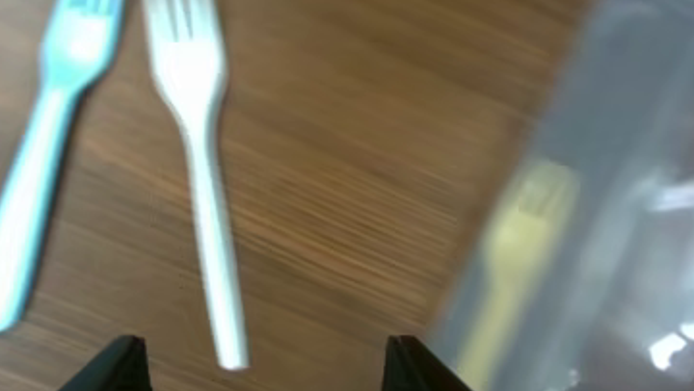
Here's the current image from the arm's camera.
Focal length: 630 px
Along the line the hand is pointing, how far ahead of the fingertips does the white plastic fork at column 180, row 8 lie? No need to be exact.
19cm
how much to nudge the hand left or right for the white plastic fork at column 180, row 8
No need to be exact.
Left by 4cm
